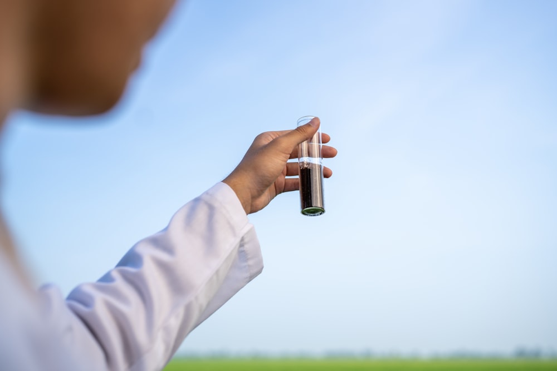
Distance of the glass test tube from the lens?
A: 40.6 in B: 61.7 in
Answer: A: 40.6 in
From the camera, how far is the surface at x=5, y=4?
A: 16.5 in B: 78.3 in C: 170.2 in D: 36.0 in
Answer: A: 16.5 in
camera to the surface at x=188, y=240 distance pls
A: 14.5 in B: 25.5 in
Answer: B: 25.5 in
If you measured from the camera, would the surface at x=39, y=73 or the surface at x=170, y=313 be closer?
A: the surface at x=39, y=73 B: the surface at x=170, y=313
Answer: A: the surface at x=39, y=73
